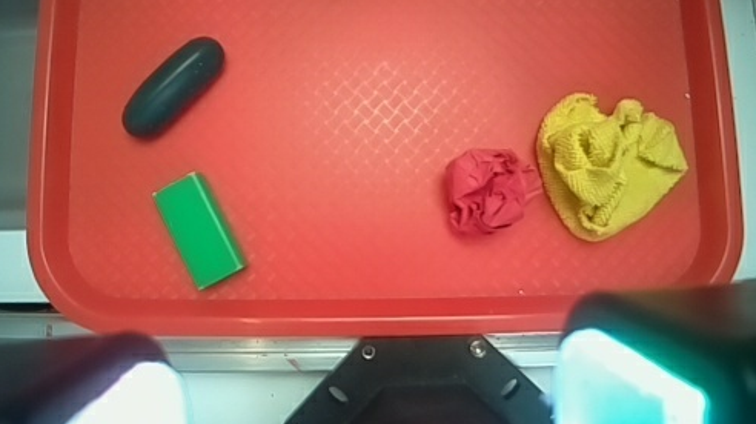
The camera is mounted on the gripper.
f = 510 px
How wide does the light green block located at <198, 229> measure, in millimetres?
32 mm.
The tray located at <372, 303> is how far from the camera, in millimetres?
290 mm.
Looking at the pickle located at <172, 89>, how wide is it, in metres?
0.028 m.
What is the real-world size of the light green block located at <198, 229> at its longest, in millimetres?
64 mm.
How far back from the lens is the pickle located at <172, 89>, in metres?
0.291 m.
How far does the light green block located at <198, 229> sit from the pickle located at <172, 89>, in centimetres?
8.2 cm.
